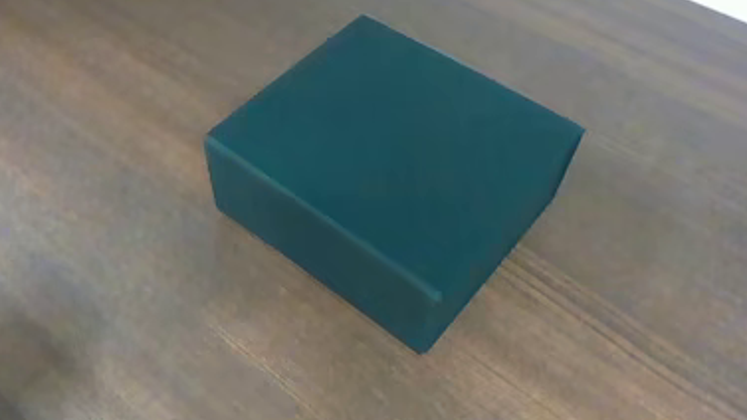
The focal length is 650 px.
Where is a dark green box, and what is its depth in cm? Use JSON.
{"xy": [391, 161], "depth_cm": 43.8}
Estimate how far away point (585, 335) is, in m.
0.46
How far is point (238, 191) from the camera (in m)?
0.47
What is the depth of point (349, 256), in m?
0.42
